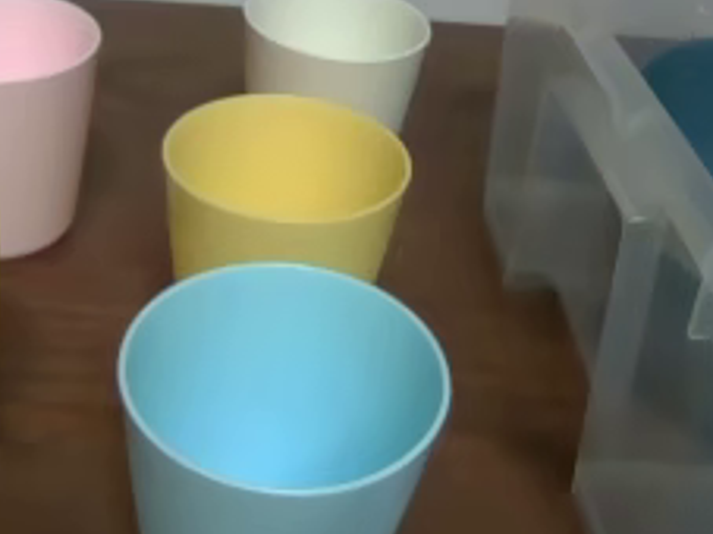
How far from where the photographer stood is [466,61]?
1.910 ft

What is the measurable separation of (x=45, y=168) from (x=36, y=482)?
0.12 metres

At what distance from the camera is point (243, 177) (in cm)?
34.7

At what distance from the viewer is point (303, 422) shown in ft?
0.94

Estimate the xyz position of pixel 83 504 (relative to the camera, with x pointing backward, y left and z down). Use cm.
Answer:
(-30.5, 7.9, 6.8)

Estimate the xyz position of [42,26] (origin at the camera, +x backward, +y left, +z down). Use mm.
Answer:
(-381, 120, -92)

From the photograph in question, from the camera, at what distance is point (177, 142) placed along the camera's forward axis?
12.59 inches

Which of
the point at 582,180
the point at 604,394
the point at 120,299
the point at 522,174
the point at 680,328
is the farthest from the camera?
the point at 522,174

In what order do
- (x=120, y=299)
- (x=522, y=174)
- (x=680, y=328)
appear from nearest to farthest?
(x=680, y=328) → (x=120, y=299) → (x=522, y=174)

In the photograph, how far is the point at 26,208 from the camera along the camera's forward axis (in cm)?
37.5

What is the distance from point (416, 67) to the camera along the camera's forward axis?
0.40 metres

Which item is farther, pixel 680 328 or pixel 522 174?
pixel 522 174

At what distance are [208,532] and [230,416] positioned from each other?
0.06m

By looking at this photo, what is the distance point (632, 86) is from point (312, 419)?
0.408 ft

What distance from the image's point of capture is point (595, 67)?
0.909 ft

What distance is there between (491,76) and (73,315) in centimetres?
29.8

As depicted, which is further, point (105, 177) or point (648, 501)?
point (105, 177)

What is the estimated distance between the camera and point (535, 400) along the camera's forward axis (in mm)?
365

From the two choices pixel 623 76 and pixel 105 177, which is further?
pixel 105 177

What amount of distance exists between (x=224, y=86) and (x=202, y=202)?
0.24m

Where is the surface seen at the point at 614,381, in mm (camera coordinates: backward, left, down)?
(-285, -71, 31)

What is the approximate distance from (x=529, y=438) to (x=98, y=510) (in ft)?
0.46

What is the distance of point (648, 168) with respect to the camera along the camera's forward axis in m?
0.24
